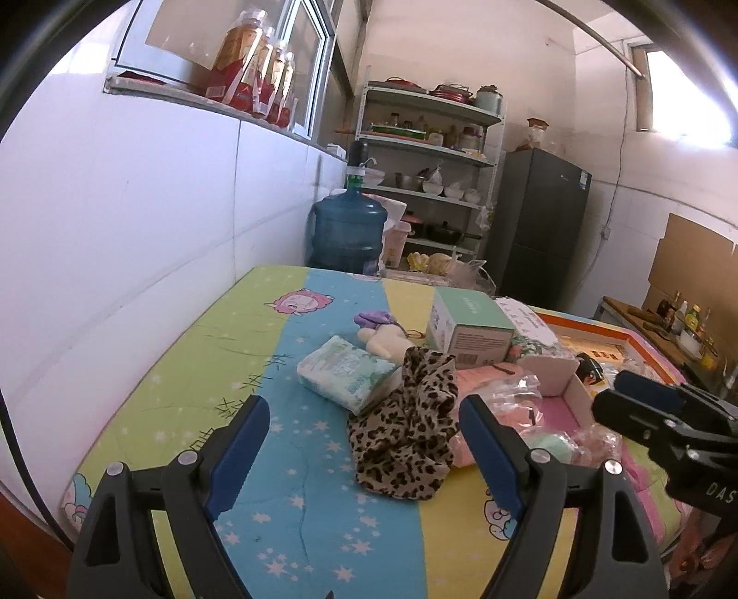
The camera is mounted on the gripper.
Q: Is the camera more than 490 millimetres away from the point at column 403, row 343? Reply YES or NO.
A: NO
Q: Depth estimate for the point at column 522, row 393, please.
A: 204 millimetres
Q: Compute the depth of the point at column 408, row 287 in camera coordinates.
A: 483 millimetres
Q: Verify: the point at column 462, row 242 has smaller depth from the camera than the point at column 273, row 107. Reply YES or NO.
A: NO
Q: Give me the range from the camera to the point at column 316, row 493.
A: 156 millimetres
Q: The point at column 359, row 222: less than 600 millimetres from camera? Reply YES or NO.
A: NO
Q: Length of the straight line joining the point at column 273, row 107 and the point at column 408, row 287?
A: 421 millimetres
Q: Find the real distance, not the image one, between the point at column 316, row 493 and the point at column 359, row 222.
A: 898 millimetres
